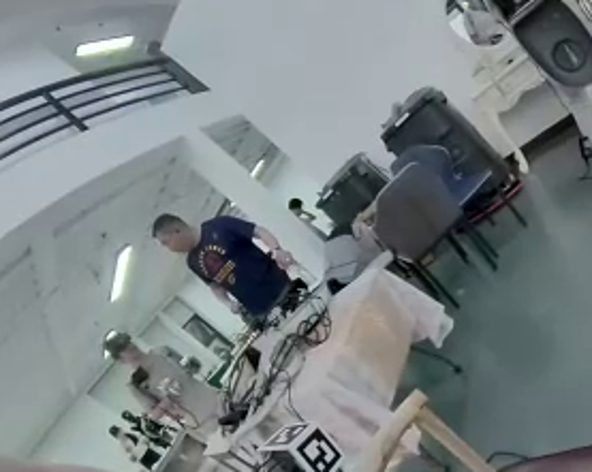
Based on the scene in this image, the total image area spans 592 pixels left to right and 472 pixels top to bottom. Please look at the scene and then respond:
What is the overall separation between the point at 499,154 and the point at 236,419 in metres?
2.681

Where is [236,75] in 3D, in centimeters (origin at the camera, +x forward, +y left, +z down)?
(351.4, 63.9, -172.3)

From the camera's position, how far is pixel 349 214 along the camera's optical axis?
2886 mm

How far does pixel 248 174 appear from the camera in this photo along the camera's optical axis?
313.5 cm

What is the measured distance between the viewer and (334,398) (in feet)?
2.656

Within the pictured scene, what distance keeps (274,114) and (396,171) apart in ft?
5.922

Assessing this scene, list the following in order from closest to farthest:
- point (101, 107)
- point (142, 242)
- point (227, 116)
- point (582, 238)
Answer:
point (582, 238) < point (101, 107) < point (227, 116) < point (142, 242)

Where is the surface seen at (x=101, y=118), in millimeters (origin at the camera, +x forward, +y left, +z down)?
(2902, 1773, -1166)

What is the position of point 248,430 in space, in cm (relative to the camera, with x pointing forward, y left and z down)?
(92.8, 17.1, 62.6)

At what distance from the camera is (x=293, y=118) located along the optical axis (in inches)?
136.98

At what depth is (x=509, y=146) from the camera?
243.8 cm

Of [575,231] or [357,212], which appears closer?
[575,231]

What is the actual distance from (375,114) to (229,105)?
64.03 inches

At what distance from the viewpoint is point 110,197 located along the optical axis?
3124mm

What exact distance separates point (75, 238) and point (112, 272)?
74.5 centimetres

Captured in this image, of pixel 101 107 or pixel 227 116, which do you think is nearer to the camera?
pixel 101 107

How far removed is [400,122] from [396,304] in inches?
64.35

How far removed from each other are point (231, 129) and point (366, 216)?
2.310m

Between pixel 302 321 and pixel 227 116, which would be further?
pixel 227 116

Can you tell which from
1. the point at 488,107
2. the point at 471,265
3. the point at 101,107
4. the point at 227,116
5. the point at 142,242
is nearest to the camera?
the point at 471,265

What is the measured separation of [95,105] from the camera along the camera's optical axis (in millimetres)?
2956

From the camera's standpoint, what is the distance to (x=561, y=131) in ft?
7.990

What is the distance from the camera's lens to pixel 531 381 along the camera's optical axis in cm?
91.8
